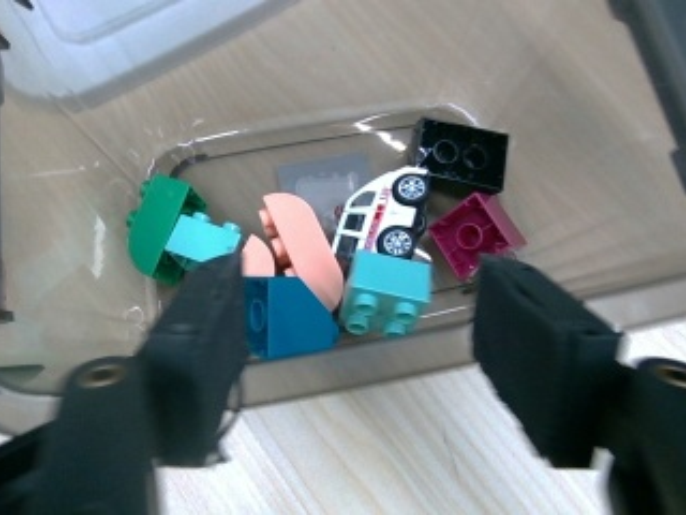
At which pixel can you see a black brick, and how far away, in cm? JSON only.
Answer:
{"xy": [461, 151], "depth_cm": 24.4}

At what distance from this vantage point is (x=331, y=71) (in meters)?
0.281

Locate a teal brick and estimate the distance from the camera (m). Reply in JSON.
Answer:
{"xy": [386, 290], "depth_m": 0.183}

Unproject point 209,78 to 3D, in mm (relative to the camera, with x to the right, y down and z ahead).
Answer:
(-80, -107, 274)

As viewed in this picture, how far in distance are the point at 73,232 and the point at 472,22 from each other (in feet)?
0.886

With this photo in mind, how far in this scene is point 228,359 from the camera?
85 millimetres

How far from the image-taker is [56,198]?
0.817ft

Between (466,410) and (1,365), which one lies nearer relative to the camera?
(1,365)

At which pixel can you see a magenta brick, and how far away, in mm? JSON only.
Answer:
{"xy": [472, 228], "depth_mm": 239}

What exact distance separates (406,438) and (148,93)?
0.786 ft

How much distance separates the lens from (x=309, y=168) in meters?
0.262

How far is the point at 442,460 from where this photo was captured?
230 millimetres

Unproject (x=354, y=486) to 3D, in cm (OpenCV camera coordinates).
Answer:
(0.6, 11.0, 22.4)

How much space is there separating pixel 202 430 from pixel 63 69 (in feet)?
0.881

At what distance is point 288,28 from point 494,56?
0.129m

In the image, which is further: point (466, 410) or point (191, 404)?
point (466, 410)

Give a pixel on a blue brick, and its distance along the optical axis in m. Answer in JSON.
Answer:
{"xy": [290, 316], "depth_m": 0.177}

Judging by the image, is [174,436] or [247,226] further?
[247,226]

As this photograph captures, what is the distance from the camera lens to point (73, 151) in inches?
10.10

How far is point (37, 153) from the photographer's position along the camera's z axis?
25.5 cm

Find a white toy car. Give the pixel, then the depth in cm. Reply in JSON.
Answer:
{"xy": [378, 215], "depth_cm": 21.5}

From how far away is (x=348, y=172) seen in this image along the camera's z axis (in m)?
0.262
